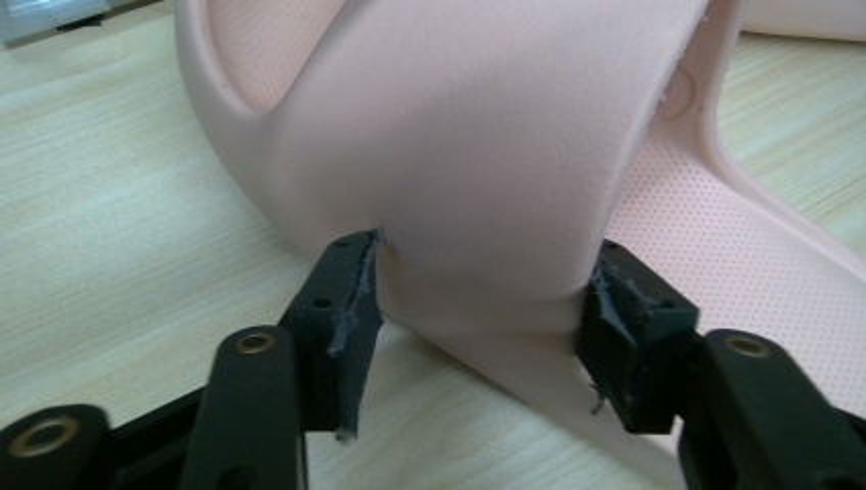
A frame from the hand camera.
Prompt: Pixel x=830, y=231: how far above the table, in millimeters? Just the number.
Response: 0

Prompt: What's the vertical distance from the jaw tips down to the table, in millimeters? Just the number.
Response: 33

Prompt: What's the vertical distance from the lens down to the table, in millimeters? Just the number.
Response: 143

